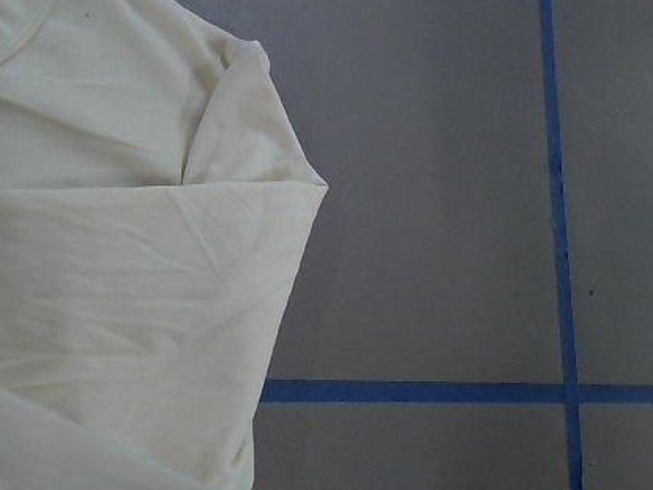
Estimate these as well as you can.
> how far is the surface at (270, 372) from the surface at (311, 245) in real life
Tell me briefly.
The distance separating the surface at (311, 245) and the surface at (270, 372) is roughly 0.06 m.
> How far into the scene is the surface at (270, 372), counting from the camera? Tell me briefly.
Seen from the camera, the surface at (270, 372) lies at a depth of 0.32 m.
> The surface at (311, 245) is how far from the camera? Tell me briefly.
Seen from the camera, the surface at (311, 245) lies at a depth of 0.34 m.
